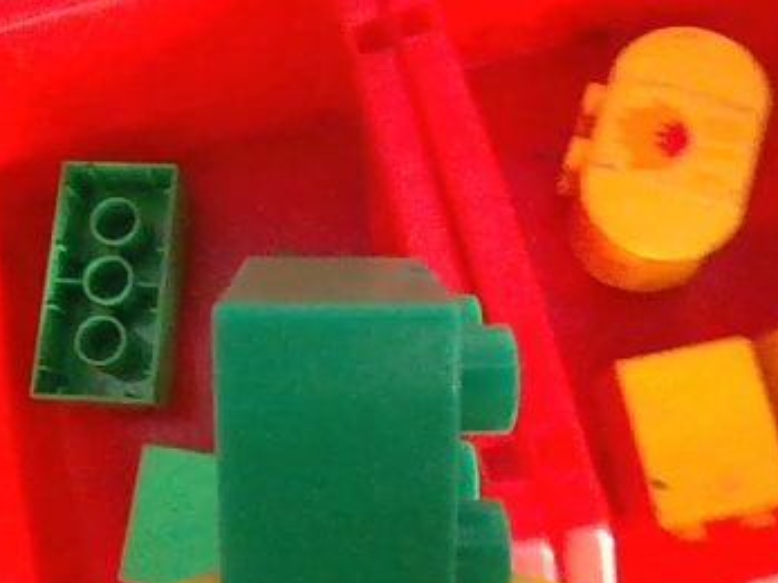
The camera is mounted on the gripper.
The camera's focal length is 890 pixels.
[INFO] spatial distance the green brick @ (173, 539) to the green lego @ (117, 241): 8.5 cm
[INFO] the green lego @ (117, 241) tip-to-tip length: 6.3 cm
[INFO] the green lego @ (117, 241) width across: 3.4 cm
